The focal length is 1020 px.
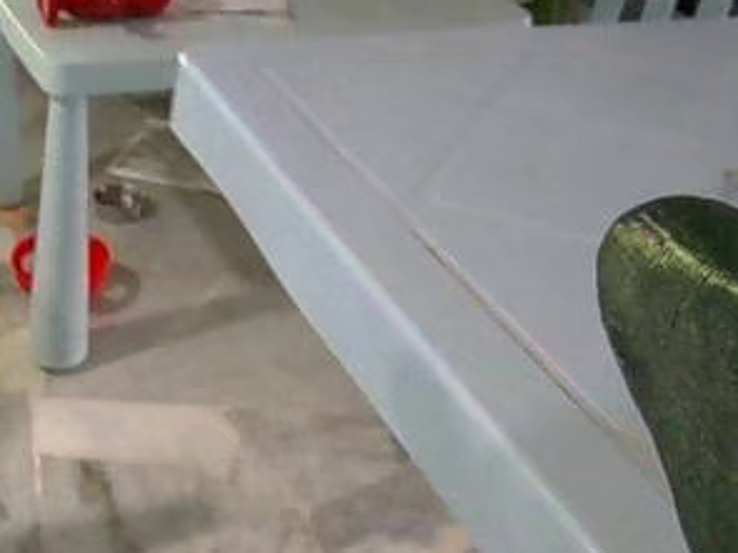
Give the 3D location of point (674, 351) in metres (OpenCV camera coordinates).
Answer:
(0.026, 0.006, 0.096)

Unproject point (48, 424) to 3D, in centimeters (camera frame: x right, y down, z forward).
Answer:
(-42.5, 19.6, 132.9)

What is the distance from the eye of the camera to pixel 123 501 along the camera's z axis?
124.6cm

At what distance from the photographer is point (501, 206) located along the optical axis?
1.366 feet

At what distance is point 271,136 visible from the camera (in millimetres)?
431

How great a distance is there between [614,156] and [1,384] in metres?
1.11

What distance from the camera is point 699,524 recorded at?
0.10 m

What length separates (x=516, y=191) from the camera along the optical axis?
0.43 metres

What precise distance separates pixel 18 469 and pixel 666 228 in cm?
127.6

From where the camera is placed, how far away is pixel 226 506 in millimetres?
1271

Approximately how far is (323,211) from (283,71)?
0.13 m

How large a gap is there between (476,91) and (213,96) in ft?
0.44

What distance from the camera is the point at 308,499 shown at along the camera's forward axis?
1302 millimetres

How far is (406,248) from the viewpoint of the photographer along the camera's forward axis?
0.38 m

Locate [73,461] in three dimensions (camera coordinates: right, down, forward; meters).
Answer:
(-0.377, 0.236, 1.284)

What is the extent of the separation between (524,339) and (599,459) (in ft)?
0.18

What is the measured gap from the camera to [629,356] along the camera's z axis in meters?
0.11

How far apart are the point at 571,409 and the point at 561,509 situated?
43mm
